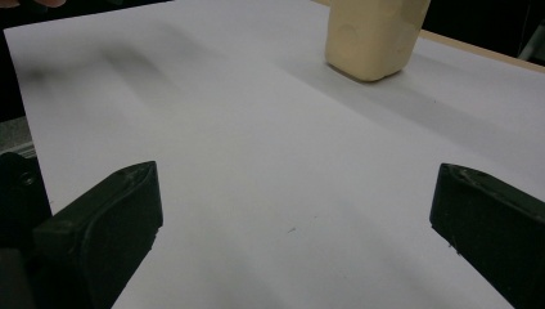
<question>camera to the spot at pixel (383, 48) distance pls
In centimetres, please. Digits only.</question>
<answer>28.5</answer>
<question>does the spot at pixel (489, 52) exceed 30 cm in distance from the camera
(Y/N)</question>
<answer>Y</answer>
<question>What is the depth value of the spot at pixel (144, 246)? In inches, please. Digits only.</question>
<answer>3.1</answer>
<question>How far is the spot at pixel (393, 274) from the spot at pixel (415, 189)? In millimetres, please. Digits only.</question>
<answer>72</answer>
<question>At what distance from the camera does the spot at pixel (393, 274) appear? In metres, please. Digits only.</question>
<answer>0.158</answer>
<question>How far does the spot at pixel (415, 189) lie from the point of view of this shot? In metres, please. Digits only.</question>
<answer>0.204</answer>
